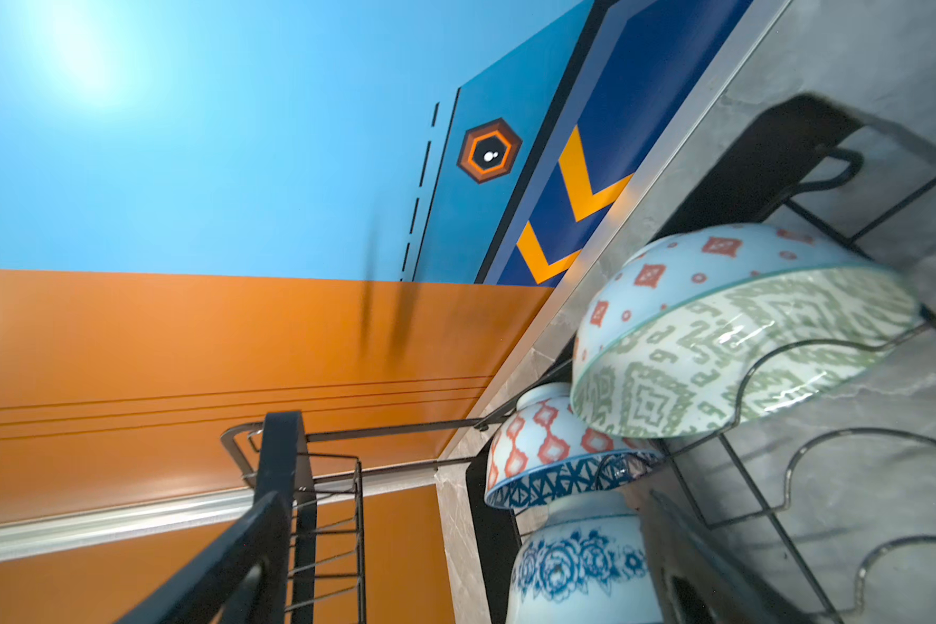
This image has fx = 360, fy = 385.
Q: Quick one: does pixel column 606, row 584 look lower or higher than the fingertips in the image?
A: lower
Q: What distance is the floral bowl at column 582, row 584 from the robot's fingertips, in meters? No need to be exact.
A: 0.12 m
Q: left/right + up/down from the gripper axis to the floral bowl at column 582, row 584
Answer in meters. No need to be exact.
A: right 0.06 m, then down 0.10 m
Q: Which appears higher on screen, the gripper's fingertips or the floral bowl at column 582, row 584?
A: the gripper's fingertips
